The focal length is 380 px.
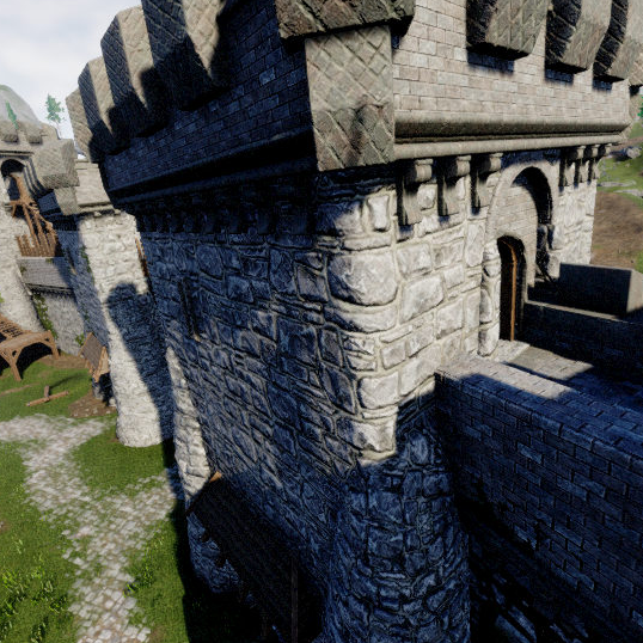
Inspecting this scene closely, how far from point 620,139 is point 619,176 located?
57892 millimetres

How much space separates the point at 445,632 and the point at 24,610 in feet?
52.6

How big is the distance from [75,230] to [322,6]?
21245 mm

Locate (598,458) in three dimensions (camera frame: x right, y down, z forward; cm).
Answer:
(328, 161, 478)

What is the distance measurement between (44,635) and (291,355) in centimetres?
1516

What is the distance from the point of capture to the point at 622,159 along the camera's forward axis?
2320 inches

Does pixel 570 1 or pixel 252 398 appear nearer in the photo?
pixel 570 1

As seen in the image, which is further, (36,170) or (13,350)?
(13,350)

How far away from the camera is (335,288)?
5646mm

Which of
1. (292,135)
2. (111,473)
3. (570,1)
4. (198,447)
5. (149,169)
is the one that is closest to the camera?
(292,135)

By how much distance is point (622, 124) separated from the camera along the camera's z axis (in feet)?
31.8

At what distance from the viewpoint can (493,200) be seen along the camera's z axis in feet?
23.0

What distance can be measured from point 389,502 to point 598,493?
2.82m

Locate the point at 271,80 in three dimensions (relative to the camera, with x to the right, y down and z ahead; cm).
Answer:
(-62, -301, 459)

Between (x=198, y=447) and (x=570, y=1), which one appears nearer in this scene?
(x=570, y=1)

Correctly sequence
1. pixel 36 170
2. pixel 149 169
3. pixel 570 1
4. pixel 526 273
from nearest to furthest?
1. pixel 570 1
2. pixel 149 169
3. pixel 526 273
4. pixel 36 170

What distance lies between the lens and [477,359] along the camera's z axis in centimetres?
694

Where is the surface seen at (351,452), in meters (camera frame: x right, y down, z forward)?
(0.50, 2.19, 6.60)

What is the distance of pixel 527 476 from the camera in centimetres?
573

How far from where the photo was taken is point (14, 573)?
15976 millimetres

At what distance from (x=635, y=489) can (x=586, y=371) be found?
425 centimetres

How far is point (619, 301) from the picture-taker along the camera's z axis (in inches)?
312

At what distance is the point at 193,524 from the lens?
14.7 m
